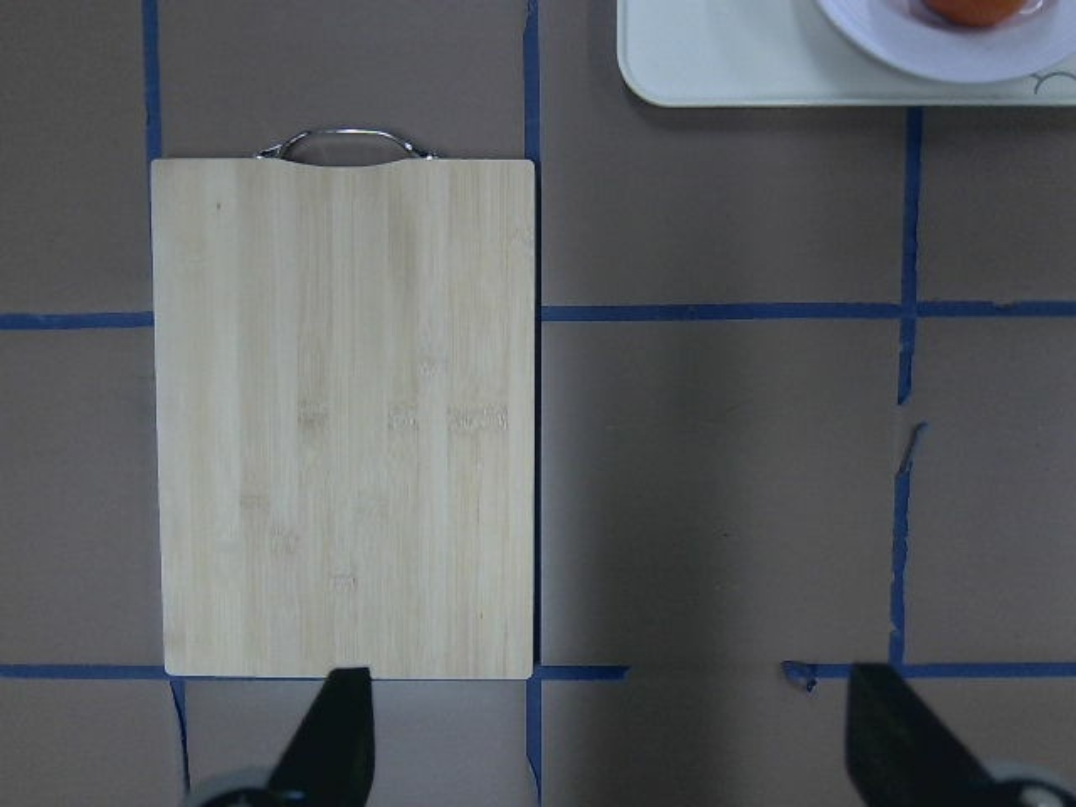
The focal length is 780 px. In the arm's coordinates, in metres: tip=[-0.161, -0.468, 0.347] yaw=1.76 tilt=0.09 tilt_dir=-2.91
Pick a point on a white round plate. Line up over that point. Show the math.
White round plate: pixel (898, 32)
Spot straight below the gripper: (569, 481)
Offset right in the image ≈ 0.198 m
Offset up in the image ≈ 0.263 m
Image right, in the arm's axes = (cos(yaw), sin(yaw)) = (cos(1.76), sin(1.76)) = (-0.188, 0.982)
Image up, in the arm's axes = (-sin(yaw), cos(yaw)) = (-0.982, -0.188)
Move = offset right * image right + offset up * image up = 0.198 * (-0.188, 0.982) + 0.263 * (-0.982, -0.188) = (-0.295, 0.145) m
Target = tip + move = (-0.161, -0.468) + (-0.295, 0.145) = (-0.456, -0.323) m
Distance to move = sqrt((-0.295)^2 + 0.145^2) = 0.329 m
Already lined up (within 0.02 m)? 0.329 >= 0.02, so no
